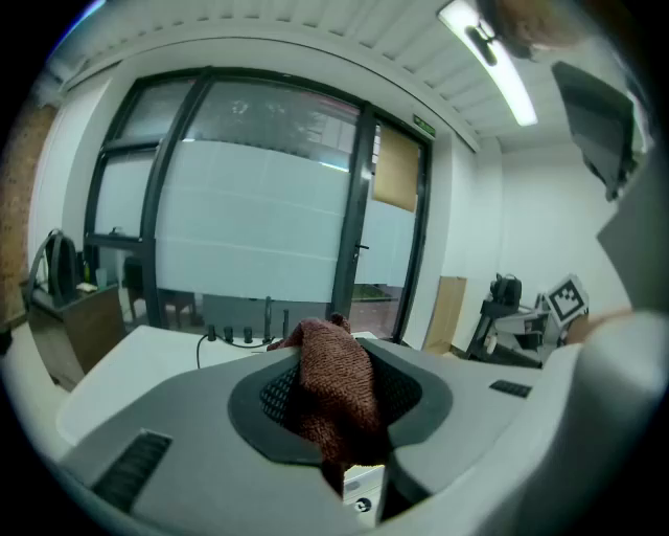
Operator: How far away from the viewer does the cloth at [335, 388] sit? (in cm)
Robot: About 5.9 centimetres.
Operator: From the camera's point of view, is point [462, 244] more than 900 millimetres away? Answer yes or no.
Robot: yes
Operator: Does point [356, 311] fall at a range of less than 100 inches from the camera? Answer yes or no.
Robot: yes
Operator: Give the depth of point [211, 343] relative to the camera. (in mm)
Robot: I'd say 636 millimetres.
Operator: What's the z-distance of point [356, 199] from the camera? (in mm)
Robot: 1289 millimetres or so.
